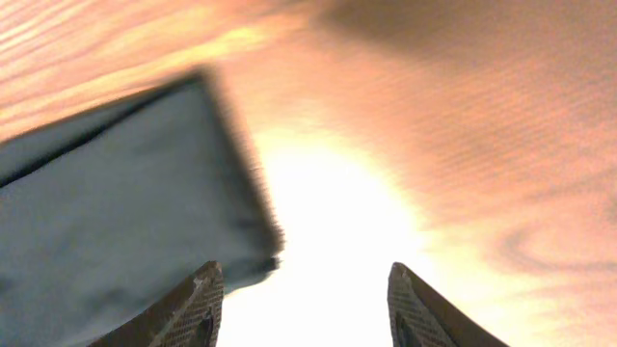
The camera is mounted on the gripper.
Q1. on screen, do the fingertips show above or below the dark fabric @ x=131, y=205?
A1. below

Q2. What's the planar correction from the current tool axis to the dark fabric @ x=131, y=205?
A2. 143 mm left, 59 mm down

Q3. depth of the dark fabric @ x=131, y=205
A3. 254 mm

